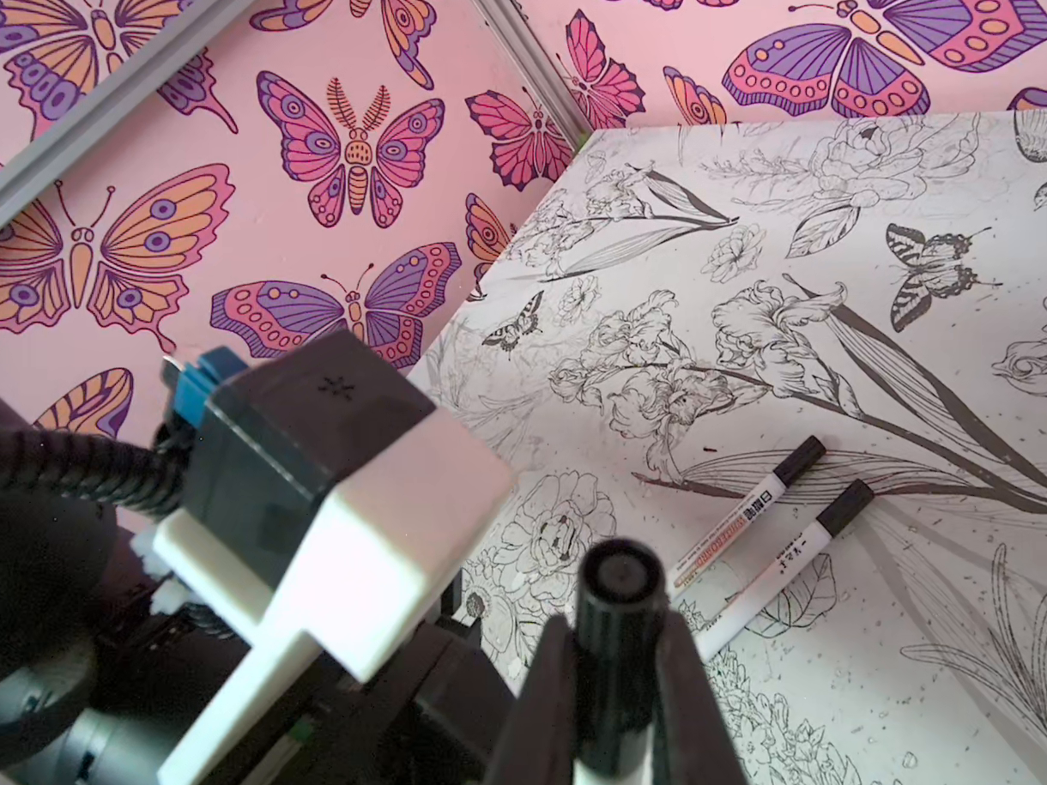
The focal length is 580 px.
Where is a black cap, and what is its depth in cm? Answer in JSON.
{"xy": [620, 574], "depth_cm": 7.9}
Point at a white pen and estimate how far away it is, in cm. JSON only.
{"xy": [850, 502], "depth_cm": 33.3}
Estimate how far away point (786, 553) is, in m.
0.332
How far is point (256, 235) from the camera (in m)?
0.660
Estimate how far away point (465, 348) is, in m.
0.683
